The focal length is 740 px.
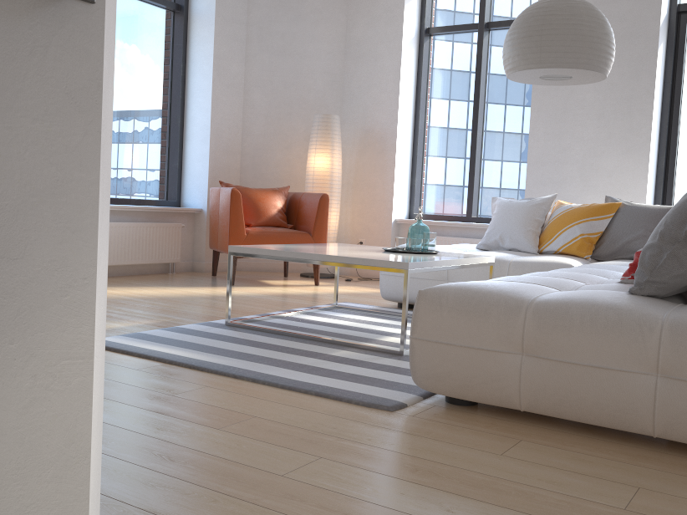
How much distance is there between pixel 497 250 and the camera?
540cm

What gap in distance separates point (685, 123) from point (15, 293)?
6.37 m

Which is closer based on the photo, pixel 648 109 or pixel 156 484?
pixel 156 484

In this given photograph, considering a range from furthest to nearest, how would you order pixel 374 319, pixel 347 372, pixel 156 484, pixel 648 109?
pixel 648 109, pixel 374 319, pixel 347 372, pixel 156 484

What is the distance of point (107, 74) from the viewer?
972 mm

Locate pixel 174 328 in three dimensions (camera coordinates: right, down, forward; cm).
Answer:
(-87, 37, 380)

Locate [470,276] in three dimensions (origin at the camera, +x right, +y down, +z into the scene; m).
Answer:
(0.82, 0.12, 4.80)

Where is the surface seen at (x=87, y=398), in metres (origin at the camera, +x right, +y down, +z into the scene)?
(-0.33, 0.18, 0.94)

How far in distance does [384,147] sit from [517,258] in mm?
2805

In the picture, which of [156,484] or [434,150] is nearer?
[156,484]

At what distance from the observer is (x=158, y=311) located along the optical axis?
4.45m

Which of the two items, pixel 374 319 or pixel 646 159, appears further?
pixel 646 159

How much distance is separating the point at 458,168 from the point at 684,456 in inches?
209

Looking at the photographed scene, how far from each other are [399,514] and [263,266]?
19.1ft

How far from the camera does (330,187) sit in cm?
696

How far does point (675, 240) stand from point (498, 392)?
0.78 m

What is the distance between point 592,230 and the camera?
197 inches

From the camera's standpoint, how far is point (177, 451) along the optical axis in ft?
6.58

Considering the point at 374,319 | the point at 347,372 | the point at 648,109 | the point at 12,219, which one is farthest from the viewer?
the point at 648,109

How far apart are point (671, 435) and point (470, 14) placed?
5779 millimetres

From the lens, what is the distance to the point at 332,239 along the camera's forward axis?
7.05 meters

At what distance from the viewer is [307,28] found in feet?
24.1

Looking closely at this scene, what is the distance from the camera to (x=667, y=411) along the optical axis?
7.19 ft
